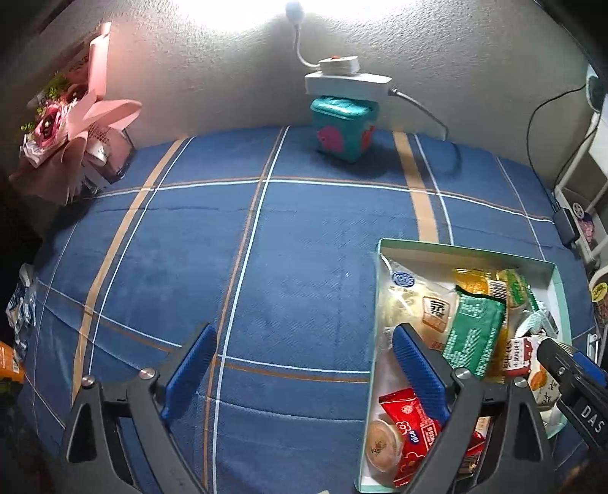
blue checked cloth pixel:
[304, 247]
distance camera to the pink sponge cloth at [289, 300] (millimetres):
not in view
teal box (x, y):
[342, 127]
